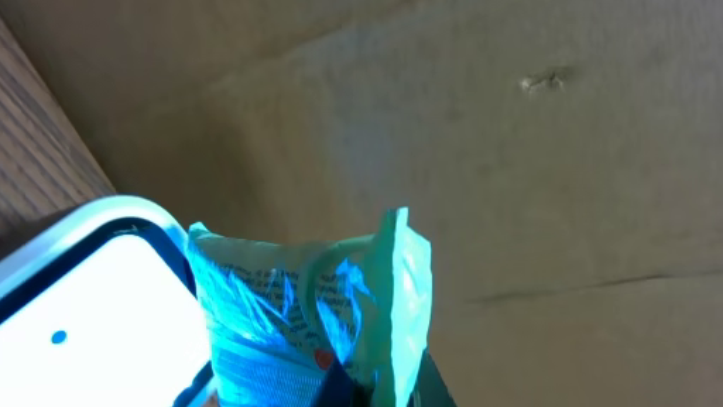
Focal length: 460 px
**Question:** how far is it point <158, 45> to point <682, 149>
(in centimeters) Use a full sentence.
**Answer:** The estimated distance from point <682, 149> to point <158, 45> is 22.9 centimeters.

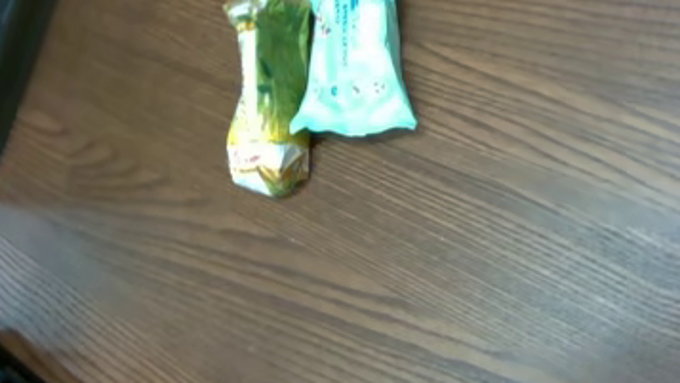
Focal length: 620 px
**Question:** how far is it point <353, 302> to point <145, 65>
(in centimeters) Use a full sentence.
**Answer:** The estimated distance from point <145, 65> to point <353, 302> is 28.0 centimeters.

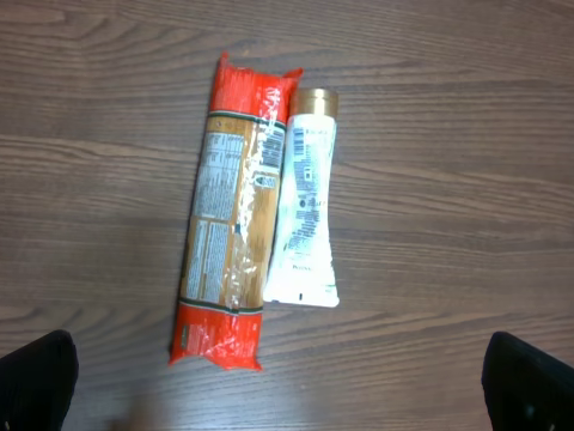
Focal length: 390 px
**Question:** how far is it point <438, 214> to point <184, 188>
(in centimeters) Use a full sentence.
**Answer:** The estimated distance from point <184, 188> to point <438, 214> is 28.2 centimeters.

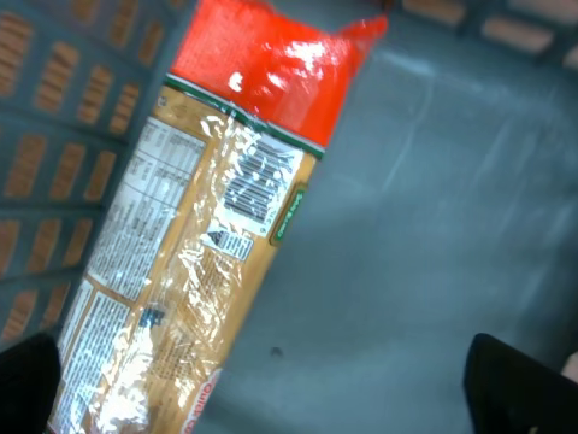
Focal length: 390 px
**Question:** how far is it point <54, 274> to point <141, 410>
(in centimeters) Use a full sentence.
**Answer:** The estimated distance from point <141, 410> to point <54, 274> is 8.0 centimeters.

